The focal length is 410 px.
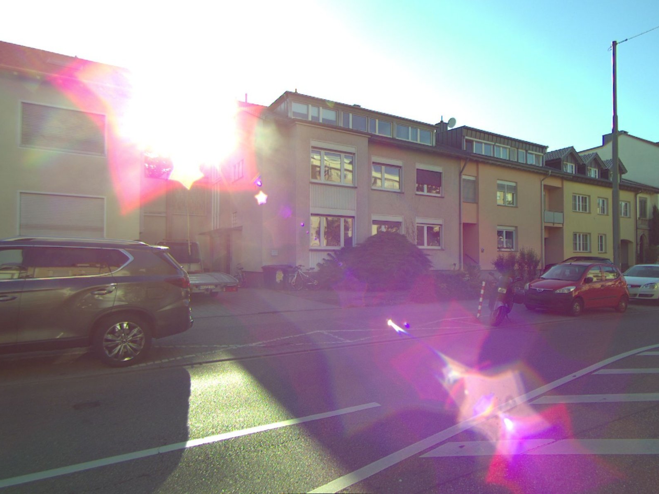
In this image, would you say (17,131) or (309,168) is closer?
(17,131)

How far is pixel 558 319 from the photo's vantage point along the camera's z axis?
34.7 ft

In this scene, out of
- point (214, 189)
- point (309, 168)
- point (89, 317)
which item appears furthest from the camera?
point (214, 189)

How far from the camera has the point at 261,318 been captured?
33.1ft

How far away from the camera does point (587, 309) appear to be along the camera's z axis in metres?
12.7

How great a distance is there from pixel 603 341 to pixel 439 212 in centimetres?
1803

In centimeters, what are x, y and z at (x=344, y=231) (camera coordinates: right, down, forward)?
(81, -82, 2206)

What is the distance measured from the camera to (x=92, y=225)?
621 inches

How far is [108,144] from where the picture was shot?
629 inches

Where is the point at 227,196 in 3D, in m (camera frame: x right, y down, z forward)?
(-5.93, -2.85, 23.72)

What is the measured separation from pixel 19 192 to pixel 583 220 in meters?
36.8

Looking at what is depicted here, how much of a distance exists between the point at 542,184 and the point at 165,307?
106 feet

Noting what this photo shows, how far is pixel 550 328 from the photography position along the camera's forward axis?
912cm

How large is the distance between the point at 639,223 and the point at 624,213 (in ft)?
8.08

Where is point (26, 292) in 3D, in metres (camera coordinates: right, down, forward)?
(-3.95, 0.58, 5.28)

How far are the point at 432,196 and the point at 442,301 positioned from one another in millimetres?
12138

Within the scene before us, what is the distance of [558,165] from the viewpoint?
32814 mm

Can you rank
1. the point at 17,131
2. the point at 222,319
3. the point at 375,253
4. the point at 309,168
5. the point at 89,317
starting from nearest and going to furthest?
the point at 89,317
the point at 222,319
the point at 17,131
the point at 375,253
the point at 309,168

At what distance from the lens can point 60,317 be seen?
5510 millimetres

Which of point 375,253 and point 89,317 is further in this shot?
point 375,253

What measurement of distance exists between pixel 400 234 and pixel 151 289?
51.6 feet

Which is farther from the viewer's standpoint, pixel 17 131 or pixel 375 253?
pixel 375 253

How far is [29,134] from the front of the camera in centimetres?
1480
